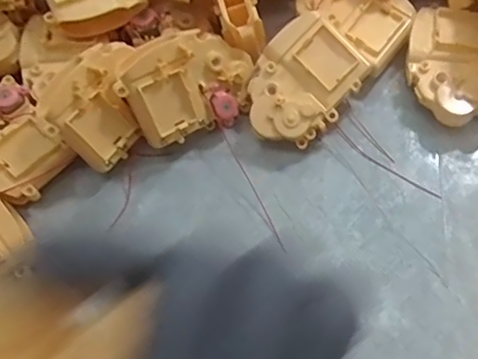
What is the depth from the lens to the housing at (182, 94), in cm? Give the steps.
Edge pixels: (138, 125), (249, 55)
True size across the view ≈ 9.9 cm
Size in pixels = sqrt((249 - 138)^2 + (125 - 55)^2) = 131 px
Focal length ≈ 540 px
Depth = focal length * true size / size in pixels = 540 * 9.9 / 131 = 40.8 cm
